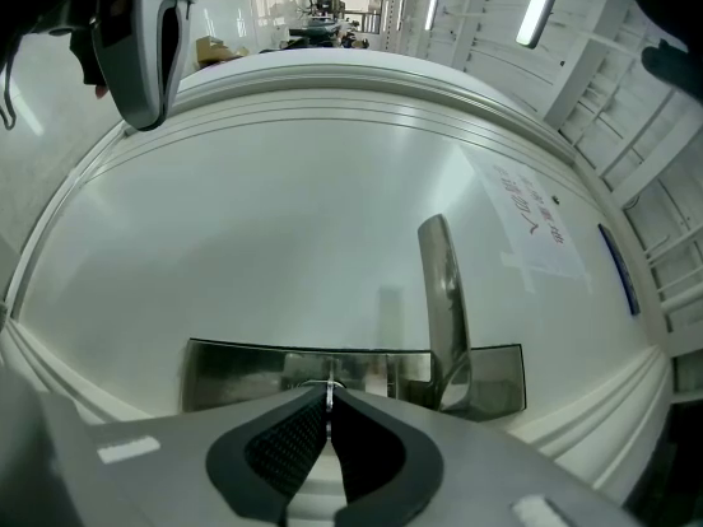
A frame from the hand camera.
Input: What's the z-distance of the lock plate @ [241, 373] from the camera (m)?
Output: The camera is 0.137 m from the lock plate @ [241, 373].
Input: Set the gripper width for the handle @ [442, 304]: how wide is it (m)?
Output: Approximately 0.023 m.
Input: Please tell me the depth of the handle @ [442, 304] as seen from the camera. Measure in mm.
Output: 107 mm or so.
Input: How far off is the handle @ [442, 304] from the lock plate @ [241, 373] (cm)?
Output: Estimated: 15.5 cm.
